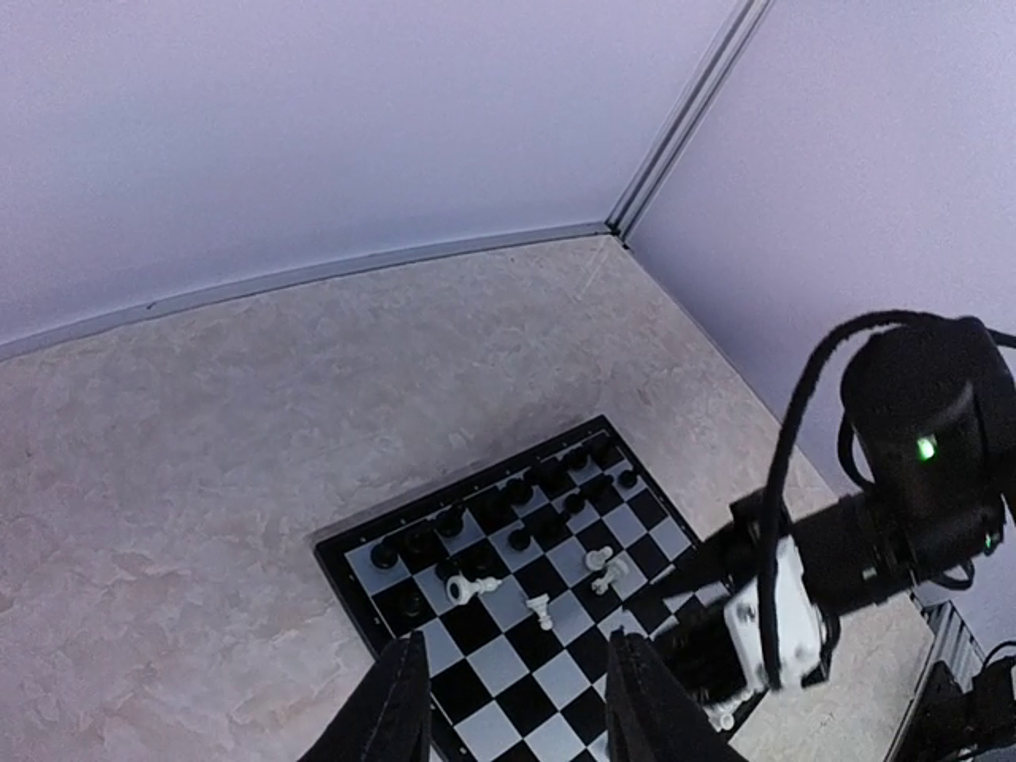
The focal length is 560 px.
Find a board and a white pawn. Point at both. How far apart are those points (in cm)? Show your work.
Board: at (516, 689), depth ≈ 32.1 cm
White pawn: at (461, 591), depth ≈ 33.5 cm
Gap in the image plane ≈ 7.3 cm
Depth gap = 33.5 - 32.1 = 1.4 cm
Total distance = √(gap in the image plane² + depth gap²) = √(7.3² + 1.4²) = 7.4 cm
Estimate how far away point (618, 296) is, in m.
0.669
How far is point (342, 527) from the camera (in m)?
0.366
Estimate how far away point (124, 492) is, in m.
0.312
